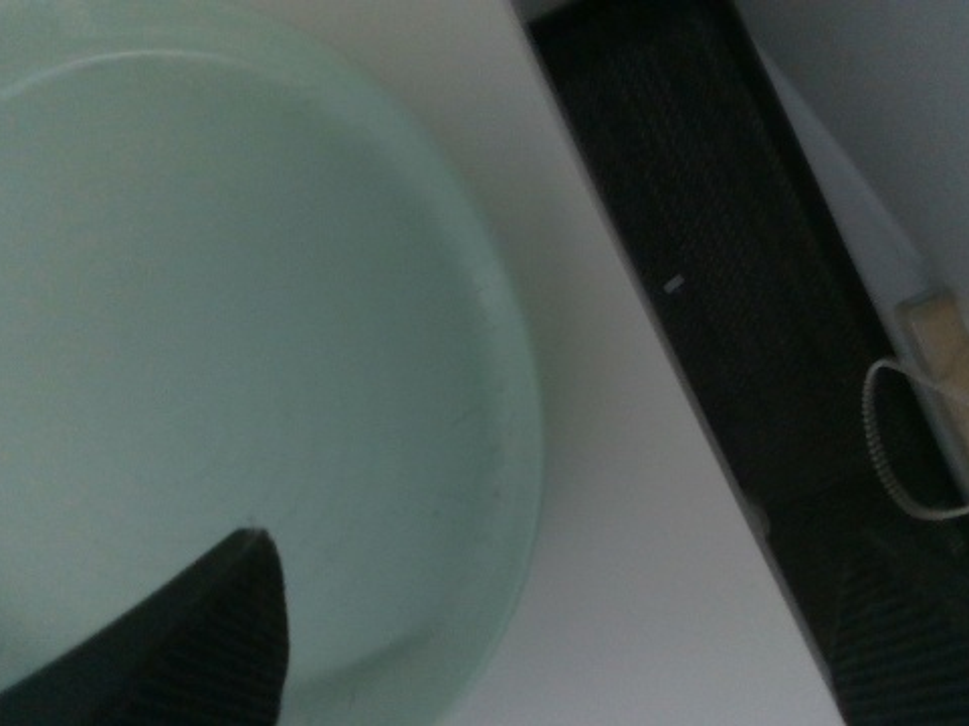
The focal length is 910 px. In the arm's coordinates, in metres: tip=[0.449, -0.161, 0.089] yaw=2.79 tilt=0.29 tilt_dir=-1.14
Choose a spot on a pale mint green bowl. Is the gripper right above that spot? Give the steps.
Pale mint green bowl: at (196, 349)
Spot straight below the gripper: (623, 439)
Error right in the picture ≈ -0.104 m
Error up in the picture ≈ 0.017 m
Picture right, in the arm's axes = (cos(yaw), sin(yaw)) = (cos(2.79), sin(2.79)) = (-0.939, 0.344)
Picture up, in the arm's axes = (-sin(yaw), cos(yaw)) = (-0.344, -0.939)
Move = error right * picture right + error up * picture up = -0.104 * (-0.939, 0.344) + 0.017 * (-0.344, -0.939) = (0.092, -0.052) m
Goal = tip + move = (0.449, -0.161) + (0.092, -0.052) = (0.541, -0.213) m
Distance to move = sqrt(0.092^2 + (-0.052)^2) = 0.106 m
Lined up (within 0.02 m)? 0.106 >= 0.02, so no
